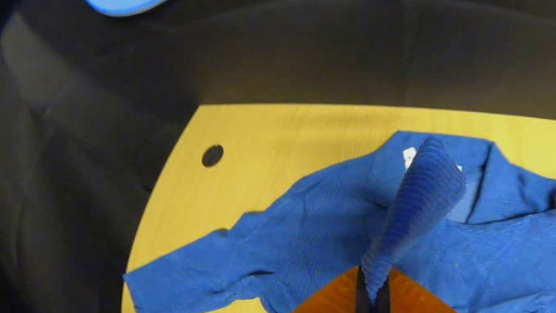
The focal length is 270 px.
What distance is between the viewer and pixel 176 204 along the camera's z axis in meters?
0.527

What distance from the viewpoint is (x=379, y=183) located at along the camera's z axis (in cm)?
36.2

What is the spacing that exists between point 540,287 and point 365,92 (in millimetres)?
432

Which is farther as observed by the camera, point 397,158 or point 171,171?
point 171,171

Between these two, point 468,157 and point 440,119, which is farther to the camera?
point 440,119

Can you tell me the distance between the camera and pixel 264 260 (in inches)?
14.40

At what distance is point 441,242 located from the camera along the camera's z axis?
10.52 inches

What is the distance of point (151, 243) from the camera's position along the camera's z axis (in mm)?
501

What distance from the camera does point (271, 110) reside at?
558 mm

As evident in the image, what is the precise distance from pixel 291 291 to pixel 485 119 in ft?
1.444

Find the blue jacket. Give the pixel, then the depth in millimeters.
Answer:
(489, 242), 233 millimeters

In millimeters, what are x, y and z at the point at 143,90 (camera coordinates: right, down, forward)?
(-347, -175, 582)

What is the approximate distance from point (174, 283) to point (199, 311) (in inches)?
3.16

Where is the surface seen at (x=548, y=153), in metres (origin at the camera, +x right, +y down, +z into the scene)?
(0.423, -0.007, 0.257)

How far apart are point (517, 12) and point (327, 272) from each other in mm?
422

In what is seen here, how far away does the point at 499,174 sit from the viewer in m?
0.273

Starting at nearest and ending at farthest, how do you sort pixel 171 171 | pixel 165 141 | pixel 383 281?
pixel 383 281 → pixel 171 171 → pixel 165 141

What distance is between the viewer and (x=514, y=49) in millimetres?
195
